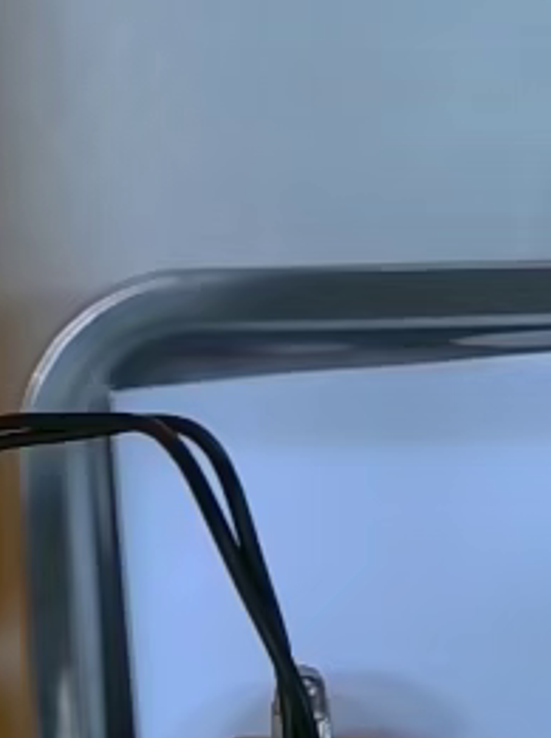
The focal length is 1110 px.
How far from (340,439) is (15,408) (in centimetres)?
8.1

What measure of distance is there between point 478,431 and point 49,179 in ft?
0.412

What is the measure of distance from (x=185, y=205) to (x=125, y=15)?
0.046 meters

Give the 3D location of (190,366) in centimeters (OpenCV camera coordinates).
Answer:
(-2.1, -0.1, 27.2)

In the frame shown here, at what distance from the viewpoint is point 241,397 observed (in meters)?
0.277

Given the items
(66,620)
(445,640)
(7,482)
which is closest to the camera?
(66,620)

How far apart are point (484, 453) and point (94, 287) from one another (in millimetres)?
109

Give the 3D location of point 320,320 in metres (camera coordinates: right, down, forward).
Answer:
(0.010, -0.011, 0.250)

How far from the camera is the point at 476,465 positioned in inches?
11.47

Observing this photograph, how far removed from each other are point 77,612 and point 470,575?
0.106 meters

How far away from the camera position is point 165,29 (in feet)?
0.867

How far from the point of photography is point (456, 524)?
293mm

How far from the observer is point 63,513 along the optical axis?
0.814 feet

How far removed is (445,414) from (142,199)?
0.094 m

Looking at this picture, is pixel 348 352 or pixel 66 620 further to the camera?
pixel 348 352

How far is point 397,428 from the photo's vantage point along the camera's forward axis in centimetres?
28.6

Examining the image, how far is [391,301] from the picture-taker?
0.822ft

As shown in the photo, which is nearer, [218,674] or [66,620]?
[66,620]

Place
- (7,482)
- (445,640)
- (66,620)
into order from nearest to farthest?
(66,620) < (7,482) < (445,640)

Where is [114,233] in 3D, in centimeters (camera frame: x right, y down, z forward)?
(-3.9, -3.3, 27.0)

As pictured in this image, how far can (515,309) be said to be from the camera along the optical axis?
0.840 ft

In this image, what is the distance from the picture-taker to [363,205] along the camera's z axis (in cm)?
27.8
